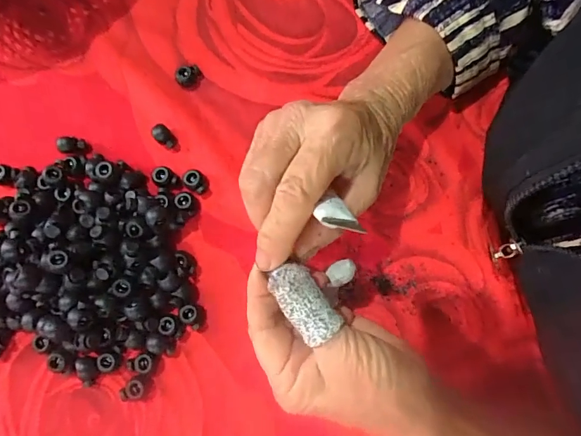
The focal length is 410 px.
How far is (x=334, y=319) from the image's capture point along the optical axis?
21.0cm

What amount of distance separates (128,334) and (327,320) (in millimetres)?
141

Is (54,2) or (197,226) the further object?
(54,2)

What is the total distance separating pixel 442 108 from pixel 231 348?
234mm

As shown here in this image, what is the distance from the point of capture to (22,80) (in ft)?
1.028

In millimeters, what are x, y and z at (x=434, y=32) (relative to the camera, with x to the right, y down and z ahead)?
(91, -117, 261)

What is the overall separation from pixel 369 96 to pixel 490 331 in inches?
6.94

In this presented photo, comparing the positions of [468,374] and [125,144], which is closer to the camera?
[468,374]

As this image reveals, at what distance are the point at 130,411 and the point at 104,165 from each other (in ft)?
0.549

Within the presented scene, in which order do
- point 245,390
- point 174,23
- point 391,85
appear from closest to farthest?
point 391,85
point 245,390
point 174,23

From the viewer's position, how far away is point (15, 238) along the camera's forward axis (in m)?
0.262

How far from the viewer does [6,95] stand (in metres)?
0.310

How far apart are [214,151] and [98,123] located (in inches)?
3.59

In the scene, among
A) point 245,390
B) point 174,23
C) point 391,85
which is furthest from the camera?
point 174,23

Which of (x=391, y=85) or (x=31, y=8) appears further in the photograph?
(x=31, y=8)

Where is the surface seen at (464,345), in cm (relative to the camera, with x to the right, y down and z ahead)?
(11.7, 8.5, 27.8)

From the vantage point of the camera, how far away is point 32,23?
0.325 meters

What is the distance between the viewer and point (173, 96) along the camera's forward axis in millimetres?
313

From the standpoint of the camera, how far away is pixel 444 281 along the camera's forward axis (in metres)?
0.287

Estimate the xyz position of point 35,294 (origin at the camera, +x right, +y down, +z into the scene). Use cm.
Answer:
(-16.2, 4.8, 25.3)

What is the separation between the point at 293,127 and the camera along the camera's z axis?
0.204m

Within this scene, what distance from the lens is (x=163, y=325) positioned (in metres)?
0.271

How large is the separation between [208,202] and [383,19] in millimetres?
197
